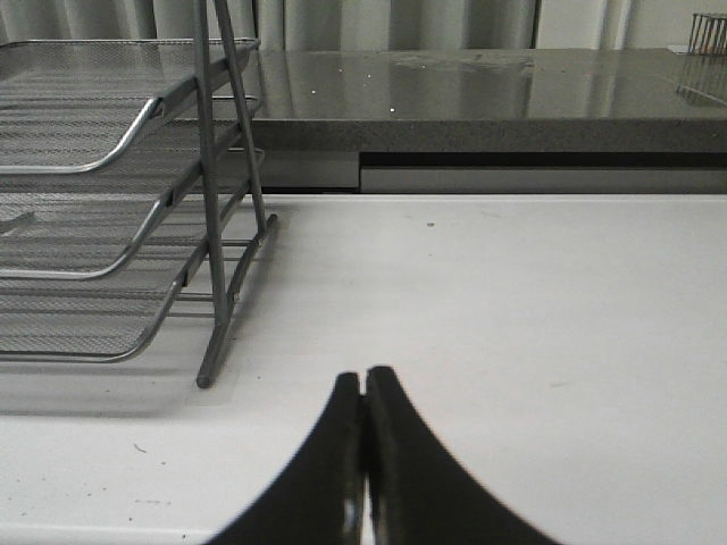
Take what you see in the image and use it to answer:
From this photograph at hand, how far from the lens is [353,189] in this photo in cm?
69.8

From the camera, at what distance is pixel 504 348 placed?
0.42 m

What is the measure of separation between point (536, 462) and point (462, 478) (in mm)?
285

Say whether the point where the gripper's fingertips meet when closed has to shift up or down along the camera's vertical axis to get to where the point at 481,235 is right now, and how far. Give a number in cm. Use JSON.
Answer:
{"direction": "up", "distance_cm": 5.7}

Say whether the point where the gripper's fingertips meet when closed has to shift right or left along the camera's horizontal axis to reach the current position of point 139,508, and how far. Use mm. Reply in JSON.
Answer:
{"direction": "left", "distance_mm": 122}

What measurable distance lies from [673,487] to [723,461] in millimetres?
42

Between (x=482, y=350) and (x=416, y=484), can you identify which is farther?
(x=482, y=350)

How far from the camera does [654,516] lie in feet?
0.97

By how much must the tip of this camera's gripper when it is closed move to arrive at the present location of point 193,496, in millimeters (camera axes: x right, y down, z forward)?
(-95, 99, 194)

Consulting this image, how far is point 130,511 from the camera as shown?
0.993 feet

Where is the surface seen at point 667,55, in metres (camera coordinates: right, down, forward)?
(0.583, -0.387, 1.070)

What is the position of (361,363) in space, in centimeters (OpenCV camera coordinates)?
(0.1, 7.7, 40.9)

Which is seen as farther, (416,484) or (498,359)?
(498,359)

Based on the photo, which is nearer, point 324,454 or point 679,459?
point 324,454

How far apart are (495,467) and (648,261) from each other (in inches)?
12.47

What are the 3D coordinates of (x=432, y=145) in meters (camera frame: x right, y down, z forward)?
(0.086, -0.135, 0.664)

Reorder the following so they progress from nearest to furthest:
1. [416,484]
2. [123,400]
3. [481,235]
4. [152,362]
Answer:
1. [416,484]
2. [123,400]
3. [152,362]
4. [481,235]

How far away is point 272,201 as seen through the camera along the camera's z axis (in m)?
0.68

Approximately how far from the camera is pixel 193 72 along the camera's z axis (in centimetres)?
38.2

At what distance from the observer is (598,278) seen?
515 mm

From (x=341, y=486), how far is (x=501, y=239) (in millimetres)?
539

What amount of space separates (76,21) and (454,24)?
799 mm

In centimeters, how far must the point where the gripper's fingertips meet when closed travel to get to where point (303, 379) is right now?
28.6

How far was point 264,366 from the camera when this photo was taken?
407 millimetres

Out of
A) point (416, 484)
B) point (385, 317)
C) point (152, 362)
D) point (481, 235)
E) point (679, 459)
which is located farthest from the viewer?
point (481, 235)

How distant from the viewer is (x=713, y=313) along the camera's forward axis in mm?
463

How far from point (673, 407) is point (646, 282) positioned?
0.17 metres
